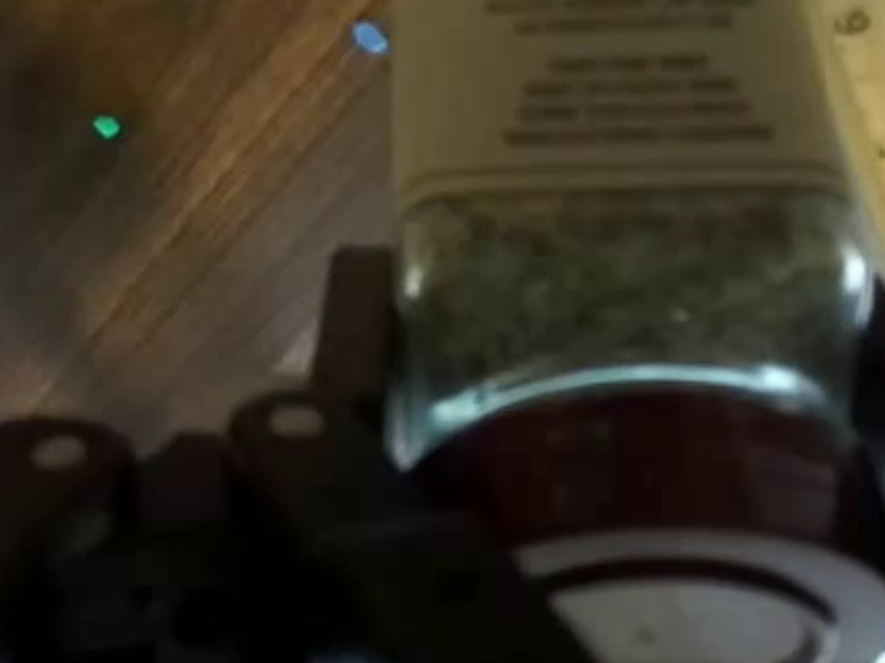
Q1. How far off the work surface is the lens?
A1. 9.4 inches.

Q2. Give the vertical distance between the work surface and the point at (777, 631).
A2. 7.4 inches.

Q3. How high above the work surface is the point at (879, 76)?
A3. 3.3 inches.

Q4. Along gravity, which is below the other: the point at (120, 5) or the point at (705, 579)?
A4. The point at (120, 5).

